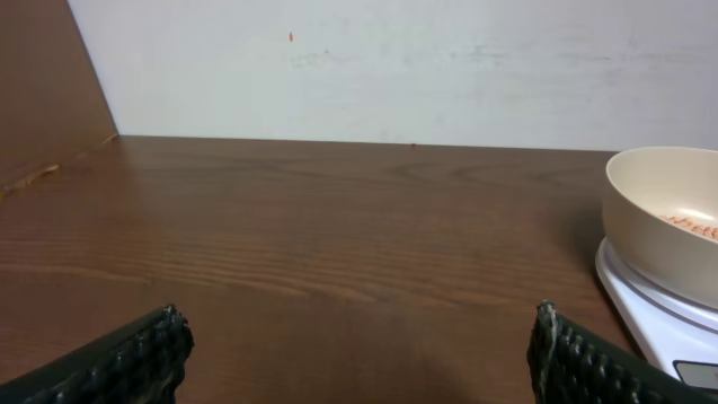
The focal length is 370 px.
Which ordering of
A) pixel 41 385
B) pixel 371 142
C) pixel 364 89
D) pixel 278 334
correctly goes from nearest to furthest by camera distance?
1. pixel 41 385
2. pixel 278 334
3. pixel 364 89
4. pixel 371 142

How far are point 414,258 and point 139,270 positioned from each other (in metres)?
0.273

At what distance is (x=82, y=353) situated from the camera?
0.067m

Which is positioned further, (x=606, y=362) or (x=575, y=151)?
(x=575, y=151)

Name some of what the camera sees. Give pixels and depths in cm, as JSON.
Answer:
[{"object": "bowl", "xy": [664, 225], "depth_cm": 24.1}, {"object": "pale wall", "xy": [371, 67], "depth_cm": 54.9}]

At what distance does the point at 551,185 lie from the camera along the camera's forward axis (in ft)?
1.588

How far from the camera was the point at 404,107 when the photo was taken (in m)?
0.574

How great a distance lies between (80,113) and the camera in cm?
59.0

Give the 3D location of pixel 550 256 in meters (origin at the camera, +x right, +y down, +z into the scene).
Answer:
(0.191, 0.054, 0.361)

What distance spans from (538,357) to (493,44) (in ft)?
1.688

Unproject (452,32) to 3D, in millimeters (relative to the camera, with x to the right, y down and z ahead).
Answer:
(131, -238, 511)

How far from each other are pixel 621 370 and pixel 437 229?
13.38 inches

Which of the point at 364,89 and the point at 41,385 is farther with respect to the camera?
the point at 364,89

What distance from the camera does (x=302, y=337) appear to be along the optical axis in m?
0.288

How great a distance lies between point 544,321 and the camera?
93mm

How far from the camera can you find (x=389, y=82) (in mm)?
557

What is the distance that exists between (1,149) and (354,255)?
503mm

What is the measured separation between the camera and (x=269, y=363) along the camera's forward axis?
0.270 m
